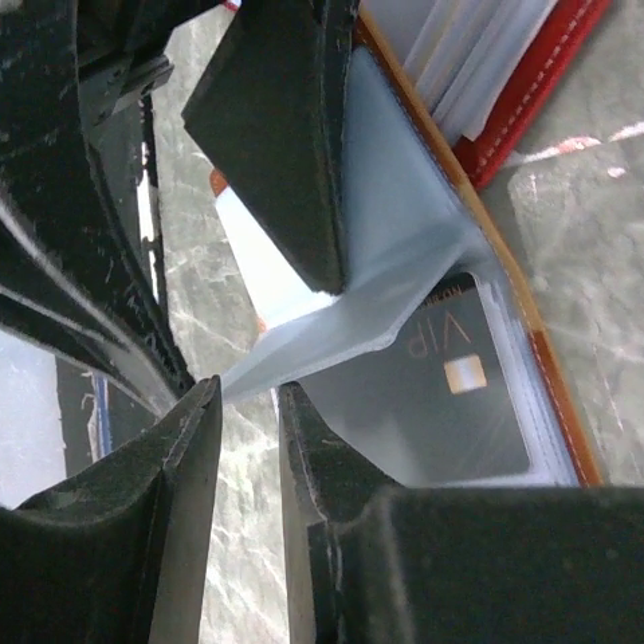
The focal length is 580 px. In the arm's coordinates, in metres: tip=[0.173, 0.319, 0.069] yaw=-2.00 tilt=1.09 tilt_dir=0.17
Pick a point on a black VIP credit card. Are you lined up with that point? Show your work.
Black VIP credit card: pixel (419, 389)
Where the gripper would land if it went straight down: (382, 371)
Offset right in the picture ≈ 0.013 m
Offset up in the picture ≈ -0.005 m
Picture right, in the arm's axes = (cos(yaw), sin(yaw)) = (cos(-2.00), sin(-2.00)) = (-0.416, -0.909)
Picture up, in the arm's axes = (-sin(yaw), cos(yaw)) = (0.909, -0.416)
Move = offset right × picture right + offset up × picture up = 0.013 × (-0.416, -0.909) + (-0.005) × (0.909, -0.416) = (-0.010, -0.010) m
New position = tip + move = (0.173, 0.319) + (-0.010, -0.010) = (0.163, 0.309) m
Distance to move = √((-0.010)² + (-0.010)²) = 0.014 m
Lined up (within 0.02 m)? 0.014 < 0.02, so yes
